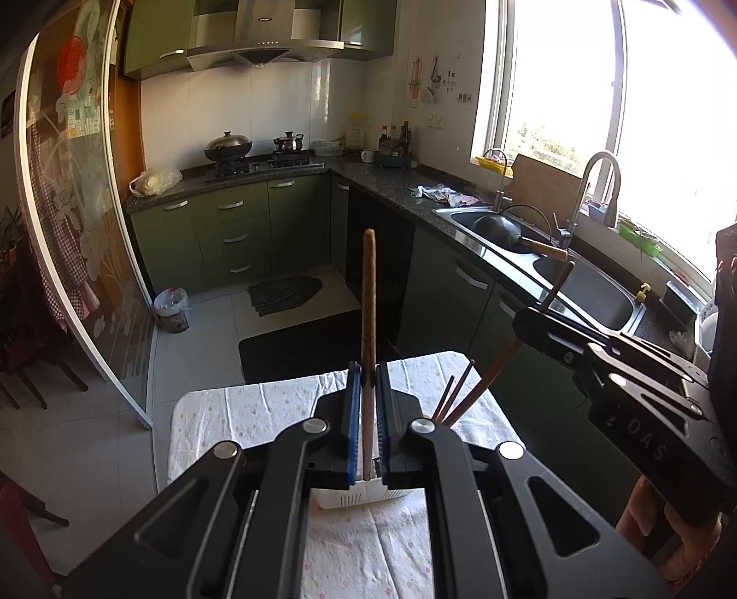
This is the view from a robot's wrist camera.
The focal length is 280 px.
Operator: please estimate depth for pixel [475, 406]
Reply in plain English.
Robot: Pixel [475, 406] sits 46.3 cm from the camera.
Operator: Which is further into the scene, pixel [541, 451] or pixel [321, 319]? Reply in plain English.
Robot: Between pixel [541, 451] and pixel [321, 319], the greater distance from the camera belongs to pixel [321, 319].
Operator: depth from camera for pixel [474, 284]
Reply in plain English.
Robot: Pixel [474, 284] lies at roughly 79.4 cm from the camera.
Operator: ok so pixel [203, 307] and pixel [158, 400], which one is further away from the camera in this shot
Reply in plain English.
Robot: Comparing pixel [158, 400] and pixel [203, 307], the more distant object is pixel [203, 307].
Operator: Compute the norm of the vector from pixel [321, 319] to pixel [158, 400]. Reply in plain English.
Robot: distance from pixel [321, 319] to pixel [158, 400] is roughly 106.0 cm
